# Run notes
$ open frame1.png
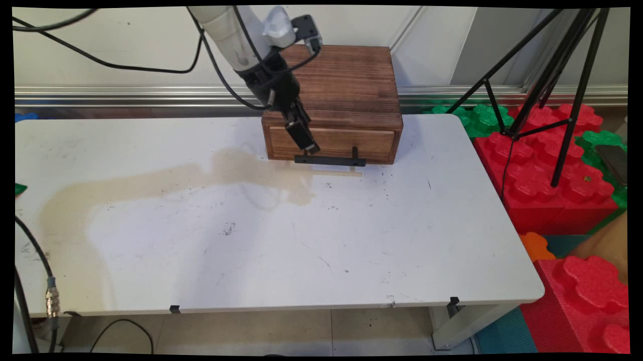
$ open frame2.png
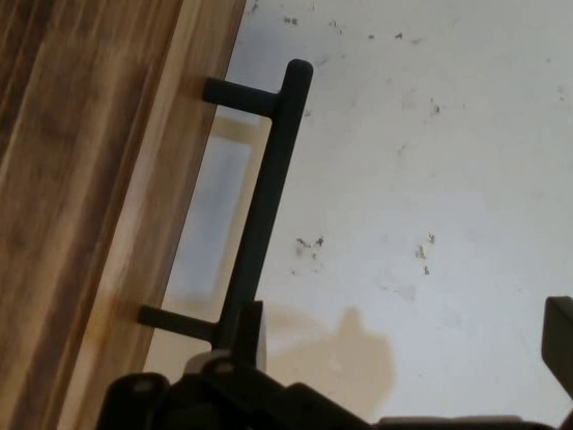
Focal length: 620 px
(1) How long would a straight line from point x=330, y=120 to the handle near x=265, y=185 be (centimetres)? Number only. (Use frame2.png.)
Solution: 9.9
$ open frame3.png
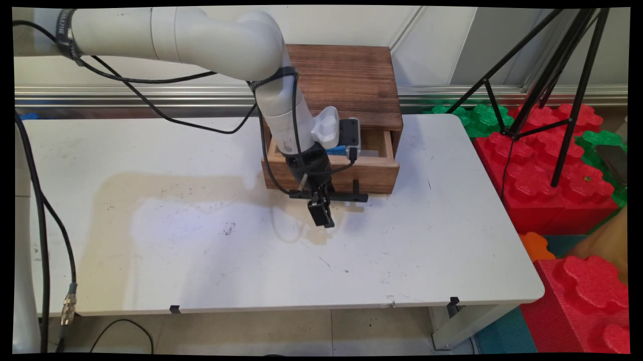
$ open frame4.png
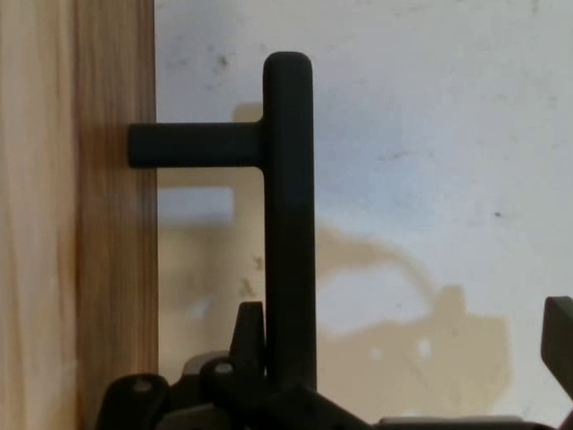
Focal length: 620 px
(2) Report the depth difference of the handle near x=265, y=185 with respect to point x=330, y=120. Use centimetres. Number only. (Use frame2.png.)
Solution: -7.8
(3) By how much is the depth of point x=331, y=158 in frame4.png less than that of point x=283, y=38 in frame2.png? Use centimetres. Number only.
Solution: 15.8
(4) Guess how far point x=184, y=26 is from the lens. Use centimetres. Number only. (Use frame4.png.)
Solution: 25.8
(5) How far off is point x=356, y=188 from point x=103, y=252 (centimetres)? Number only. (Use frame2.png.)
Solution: 18.5
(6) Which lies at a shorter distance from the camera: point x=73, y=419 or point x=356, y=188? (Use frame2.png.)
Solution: point x=73, y=419
